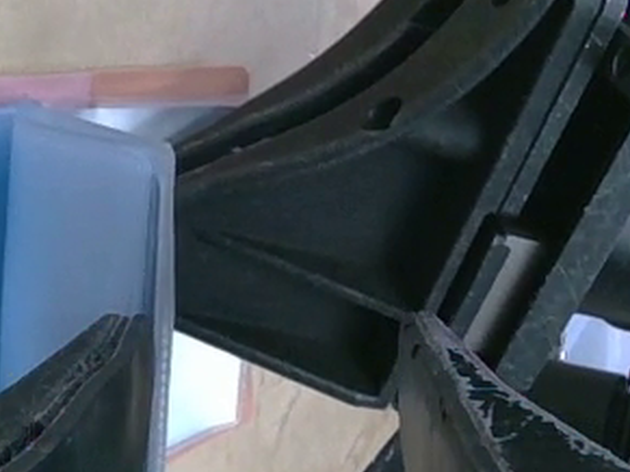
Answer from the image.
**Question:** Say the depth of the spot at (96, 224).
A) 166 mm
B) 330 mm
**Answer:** A

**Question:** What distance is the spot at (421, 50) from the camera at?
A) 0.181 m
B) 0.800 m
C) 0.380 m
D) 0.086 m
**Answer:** A

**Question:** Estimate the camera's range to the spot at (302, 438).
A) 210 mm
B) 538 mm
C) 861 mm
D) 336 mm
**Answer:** D

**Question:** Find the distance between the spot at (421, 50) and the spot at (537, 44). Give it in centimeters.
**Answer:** 2.4 cm

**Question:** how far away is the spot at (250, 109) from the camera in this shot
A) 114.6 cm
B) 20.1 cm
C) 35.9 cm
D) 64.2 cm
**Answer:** B

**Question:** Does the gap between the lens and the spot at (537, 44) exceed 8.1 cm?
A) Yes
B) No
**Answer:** A

